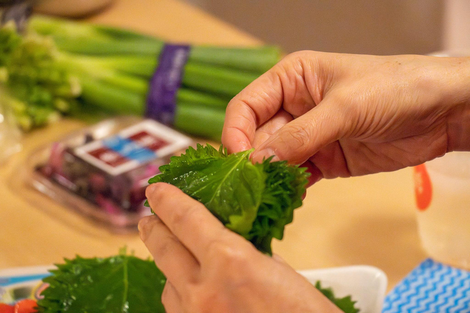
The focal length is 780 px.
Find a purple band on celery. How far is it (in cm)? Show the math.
Pixel: (166, 83)
Edges: (156, 120), (177, 44)
Apparent span = √((177 - 156)² + (120 - 44)²) = 79 px
Actual span ≈ 7.1 cm
Distance from the camera = focal length × actual span / apparent span = 780 × 7.1 / 79 = 70.1 cm
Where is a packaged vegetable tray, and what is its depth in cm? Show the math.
Pixel: (105, 168)
Edges: (35, 189), (191, 143)
Apparent span = √((191 - 35)² + (189 - 143)²) = 163 px
Actual span ≈ 12.9 cm
Distance from the camera = focal length × actual span / apparent span = 780 × 12.9 / 163 = 61.7 cm
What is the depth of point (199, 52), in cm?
71.4
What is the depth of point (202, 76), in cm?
69.7
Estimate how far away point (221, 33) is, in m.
0.853
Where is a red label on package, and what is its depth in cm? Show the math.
Pixel: (133, 147)
Edges: (79, 156), (189, 138)
Apparent span = √((189 - 79)² + (156 - 138)²) = 111 px
Actual span ≈ 9.1 cm
Distance from the camera = focal length × actual span / apparent span = 780 × 9.1 / 111 = 63.9 cm
